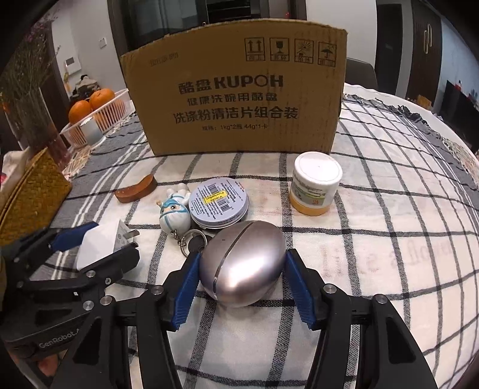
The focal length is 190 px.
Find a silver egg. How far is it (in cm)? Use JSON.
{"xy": [242, 265], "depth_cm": 9.4}
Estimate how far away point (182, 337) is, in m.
0.097
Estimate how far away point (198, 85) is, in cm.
14.7
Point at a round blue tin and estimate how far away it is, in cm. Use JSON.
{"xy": [219, 203], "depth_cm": 14.3}
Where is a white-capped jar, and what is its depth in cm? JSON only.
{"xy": [316, 187], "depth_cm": 12.4}
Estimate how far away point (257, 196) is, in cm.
17.0
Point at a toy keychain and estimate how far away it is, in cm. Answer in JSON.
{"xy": [175, 214], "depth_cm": 13.4}
